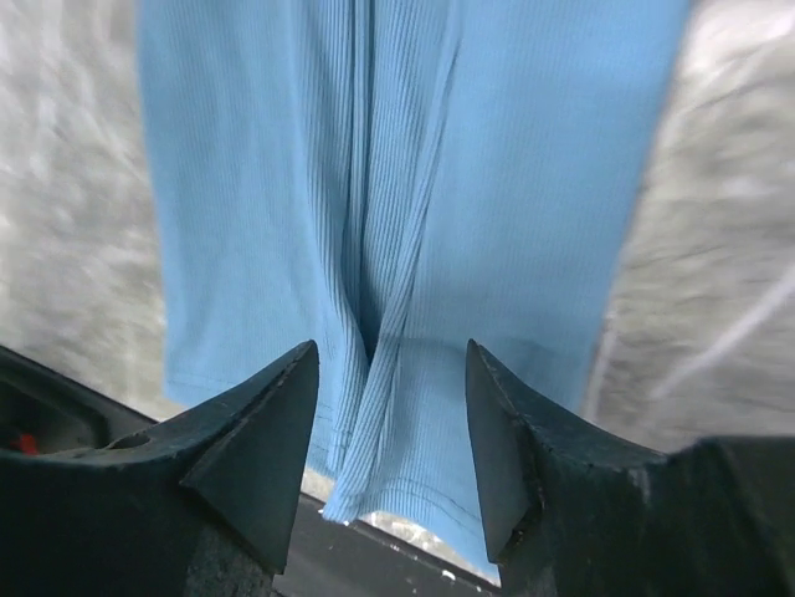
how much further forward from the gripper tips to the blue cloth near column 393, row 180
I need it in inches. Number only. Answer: 2.2
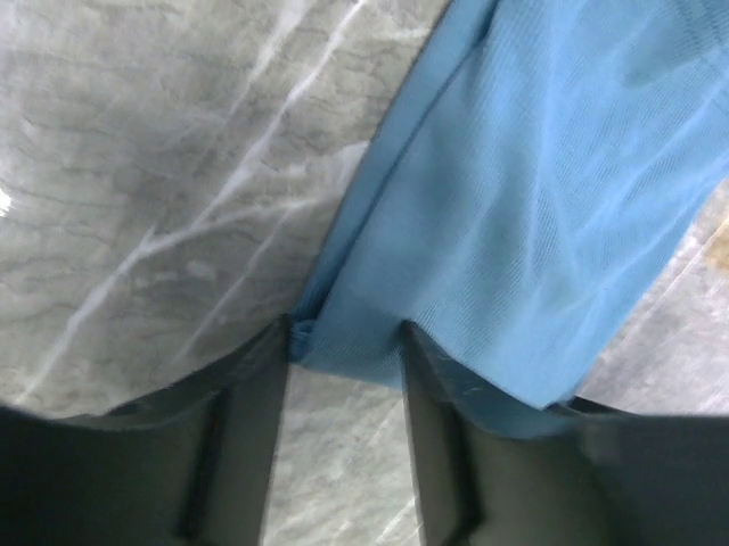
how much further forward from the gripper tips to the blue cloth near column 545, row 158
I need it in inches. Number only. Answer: 2.2
